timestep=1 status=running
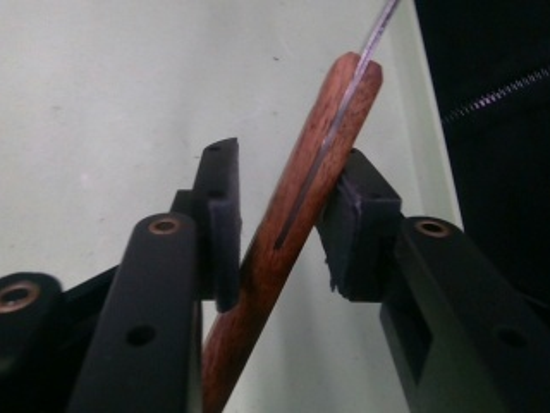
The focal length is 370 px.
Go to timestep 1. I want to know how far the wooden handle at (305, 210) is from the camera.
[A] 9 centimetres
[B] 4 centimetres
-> A
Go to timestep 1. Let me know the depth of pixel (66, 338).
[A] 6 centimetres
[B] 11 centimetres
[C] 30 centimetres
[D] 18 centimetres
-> A
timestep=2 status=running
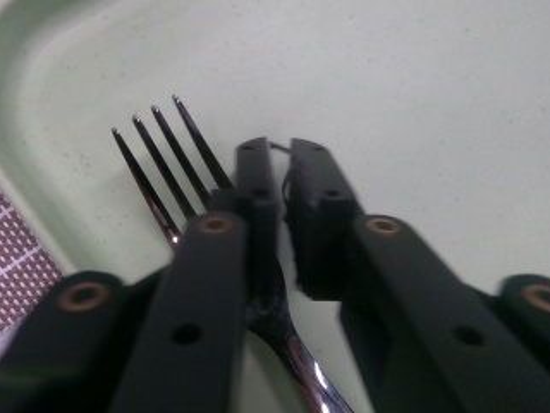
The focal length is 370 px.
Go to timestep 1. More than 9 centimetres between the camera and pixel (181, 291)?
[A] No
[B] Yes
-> A
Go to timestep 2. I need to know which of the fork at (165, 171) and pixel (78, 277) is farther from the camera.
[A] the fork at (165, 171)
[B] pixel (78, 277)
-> A
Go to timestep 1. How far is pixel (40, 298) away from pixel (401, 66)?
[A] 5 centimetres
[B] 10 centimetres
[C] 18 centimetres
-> C
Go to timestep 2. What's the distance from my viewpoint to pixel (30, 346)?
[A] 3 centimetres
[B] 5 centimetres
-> B
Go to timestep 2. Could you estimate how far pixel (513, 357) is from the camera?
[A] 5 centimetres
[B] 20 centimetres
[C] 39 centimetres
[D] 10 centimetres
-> A
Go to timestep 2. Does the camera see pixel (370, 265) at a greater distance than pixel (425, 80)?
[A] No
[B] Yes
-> A
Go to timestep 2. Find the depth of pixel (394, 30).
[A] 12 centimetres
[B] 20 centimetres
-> A
